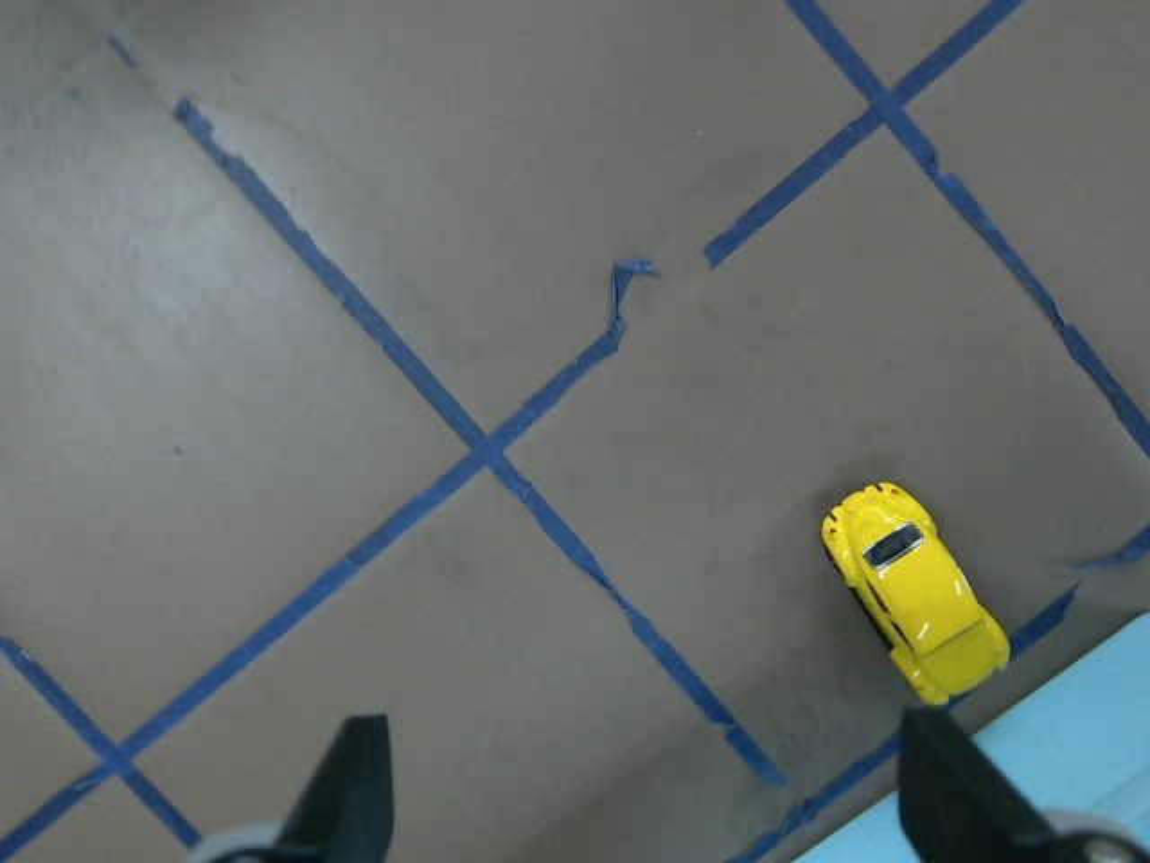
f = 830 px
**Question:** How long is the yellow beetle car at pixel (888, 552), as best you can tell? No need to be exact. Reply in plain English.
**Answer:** around 10 cm

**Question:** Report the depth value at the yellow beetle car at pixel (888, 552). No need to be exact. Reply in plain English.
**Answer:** The yellow beetle car at pixel (888, 552) sits about 36 cm away.

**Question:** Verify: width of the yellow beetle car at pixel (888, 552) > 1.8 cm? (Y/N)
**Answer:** Y

